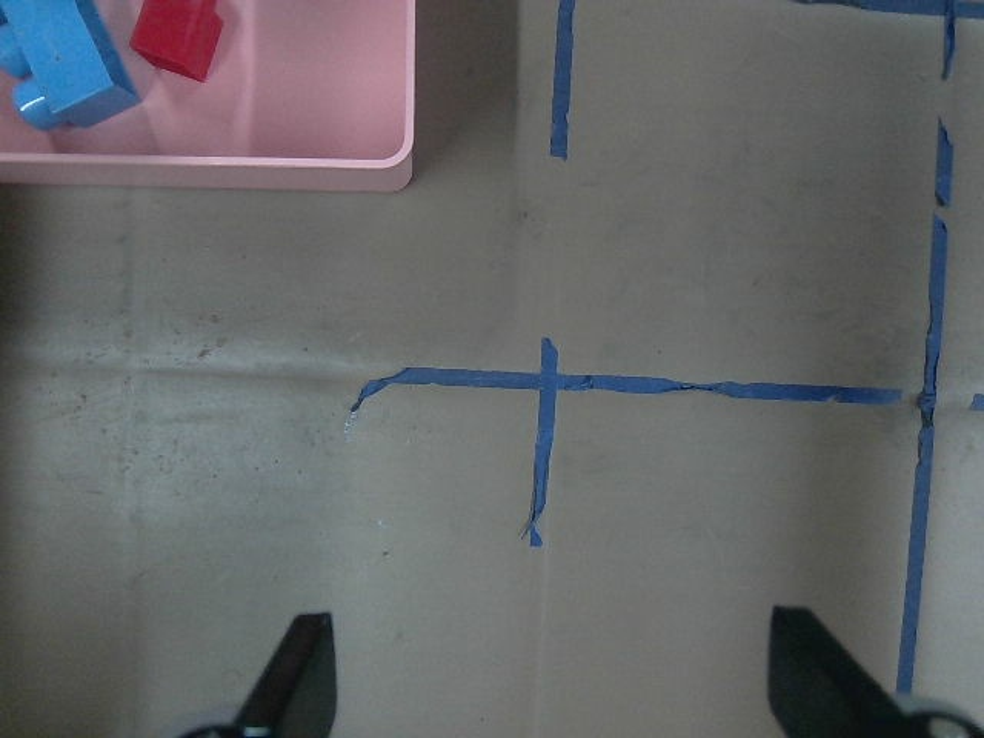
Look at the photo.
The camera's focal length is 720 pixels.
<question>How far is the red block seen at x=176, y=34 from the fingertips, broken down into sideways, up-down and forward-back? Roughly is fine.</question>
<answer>183 mm left, 211 mm up, 244 mm forward</answer>
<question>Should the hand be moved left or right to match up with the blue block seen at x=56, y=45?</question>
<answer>left</answer>
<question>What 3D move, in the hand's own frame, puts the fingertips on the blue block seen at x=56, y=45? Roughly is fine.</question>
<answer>245 mm left, 204 mm up, 239 mm forward</answer>
